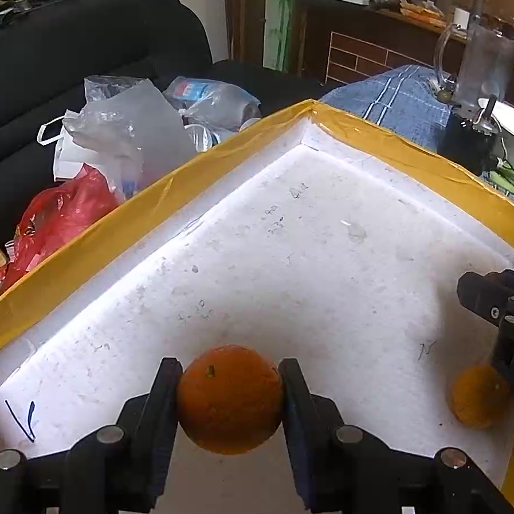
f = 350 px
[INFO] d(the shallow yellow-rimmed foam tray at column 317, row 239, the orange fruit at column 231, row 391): 14.0 cm
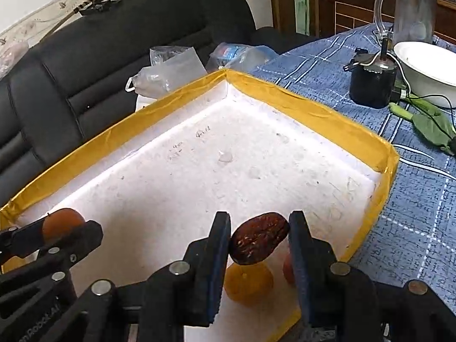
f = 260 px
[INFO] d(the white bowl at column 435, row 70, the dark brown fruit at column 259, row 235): 39.0 cm
